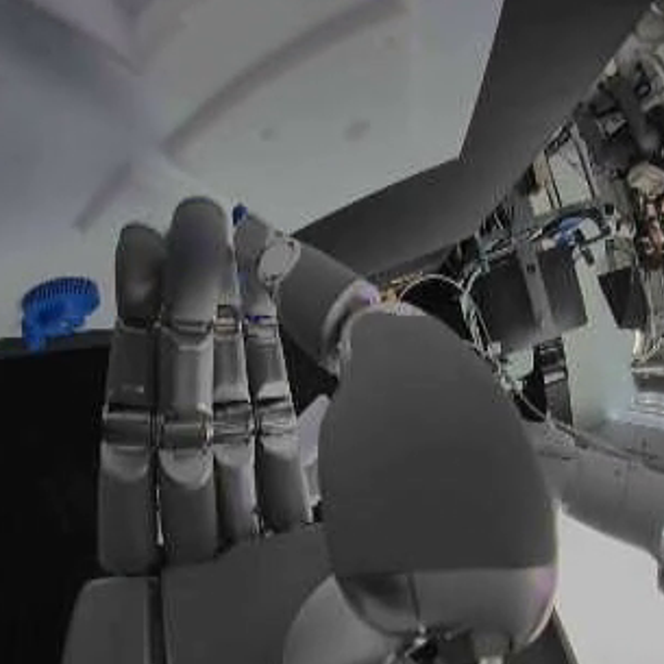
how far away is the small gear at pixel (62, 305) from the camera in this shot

5.9 in or so.

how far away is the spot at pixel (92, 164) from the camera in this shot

3.5 in or so.

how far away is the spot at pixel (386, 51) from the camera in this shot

4.1 in or so.

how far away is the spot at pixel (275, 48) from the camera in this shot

3.4 in or so.

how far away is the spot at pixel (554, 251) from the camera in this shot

42.2 in or so.

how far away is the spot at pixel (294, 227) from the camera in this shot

10.1 in or so.

